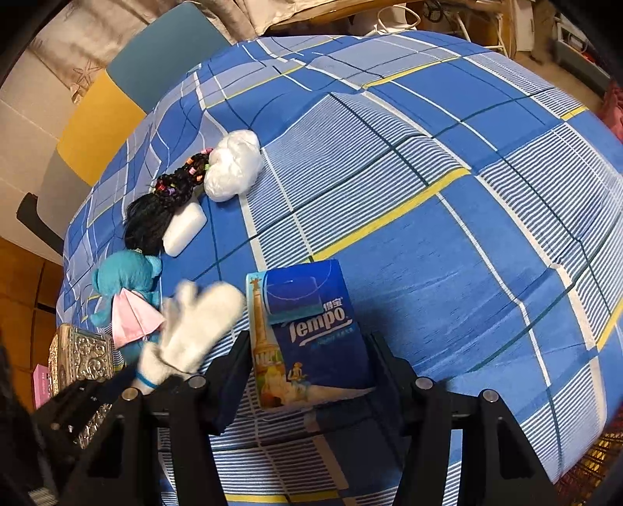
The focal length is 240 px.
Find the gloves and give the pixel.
x=195, y=324
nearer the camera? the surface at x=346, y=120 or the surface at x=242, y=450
surface at x=242, y=450
